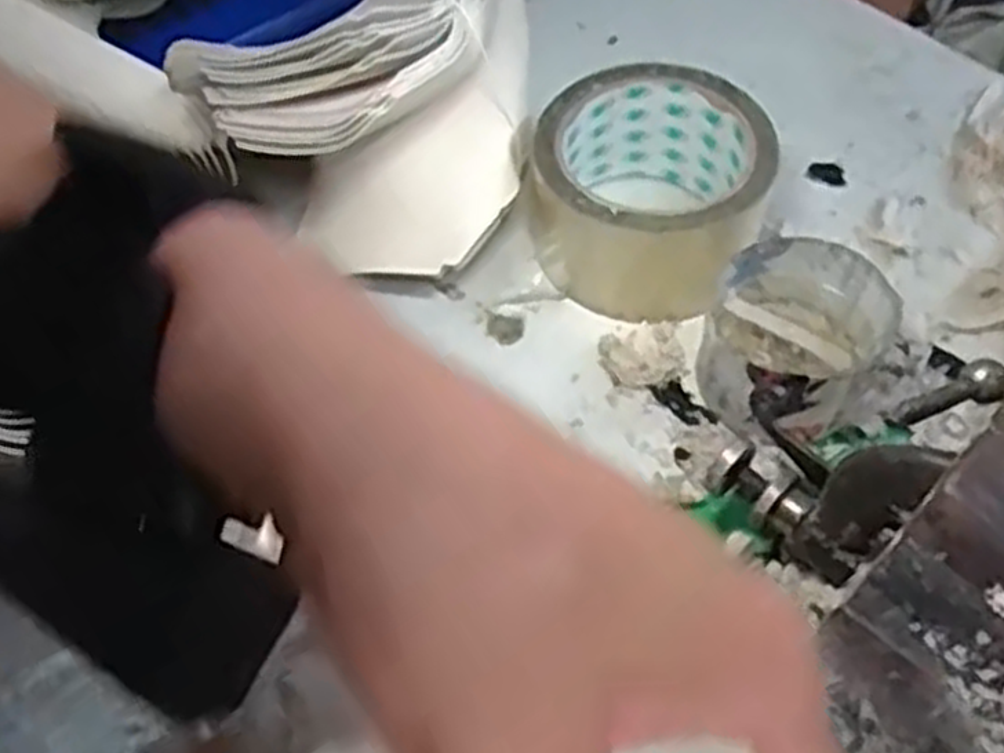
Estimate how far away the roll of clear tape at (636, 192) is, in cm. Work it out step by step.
Edges: (651, 62), (651, 323)
Actual size: about 11.6 cm
Size in pixels = 323 - 62 = 261 px
Focal length: about 1040 px
Depth = focal length * actual size / size in pixels = 1040 * 11.6 / 261 = 46.2 cm
